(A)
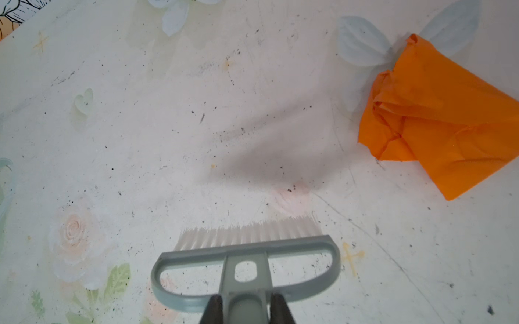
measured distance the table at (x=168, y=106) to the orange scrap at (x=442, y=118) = 25.4 centimeters
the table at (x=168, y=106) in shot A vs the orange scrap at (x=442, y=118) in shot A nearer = the orange scrap
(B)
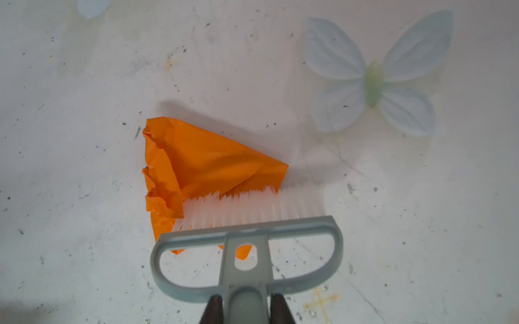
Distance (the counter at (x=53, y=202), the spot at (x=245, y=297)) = 20.7 centimeters
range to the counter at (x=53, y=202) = 20.3 centimeters
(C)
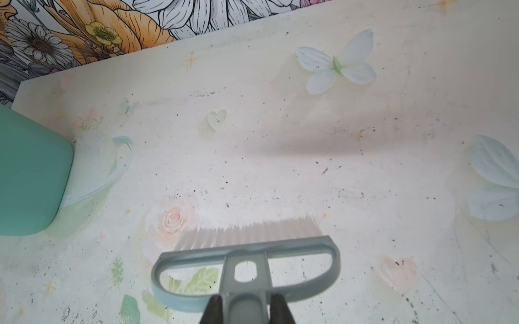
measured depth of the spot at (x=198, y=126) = 39.1 centimeters
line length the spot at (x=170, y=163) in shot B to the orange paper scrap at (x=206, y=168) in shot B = 2.8 centimeters
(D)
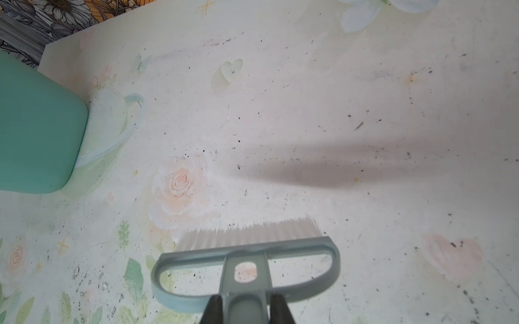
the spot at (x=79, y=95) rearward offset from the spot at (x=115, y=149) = 9.0 centimeters
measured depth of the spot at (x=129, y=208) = 34.2 centimeters
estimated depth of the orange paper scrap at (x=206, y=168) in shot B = 18.7 centimeters
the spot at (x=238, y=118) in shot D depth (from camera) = 30.8 centimeters
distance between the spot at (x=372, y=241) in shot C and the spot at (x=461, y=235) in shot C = 8.0 centimeters
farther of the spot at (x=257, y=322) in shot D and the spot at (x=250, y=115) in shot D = the spot at (x=250, y=115) in shot D
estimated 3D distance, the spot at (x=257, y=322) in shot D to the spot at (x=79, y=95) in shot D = 56.7 centimeters
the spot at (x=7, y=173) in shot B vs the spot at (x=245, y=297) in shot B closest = the spot at (x=245, y=297) in shot B
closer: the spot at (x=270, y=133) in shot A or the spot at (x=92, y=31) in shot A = the spot at (x=270, y=133) in shot A
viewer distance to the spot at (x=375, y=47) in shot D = 26.3 centimeters
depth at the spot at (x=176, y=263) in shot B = 19.1 centimeters
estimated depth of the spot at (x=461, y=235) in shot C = 25.1 centimeters
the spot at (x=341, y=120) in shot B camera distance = 18.7 centimeters
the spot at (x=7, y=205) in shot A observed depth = 34.5 centimeters
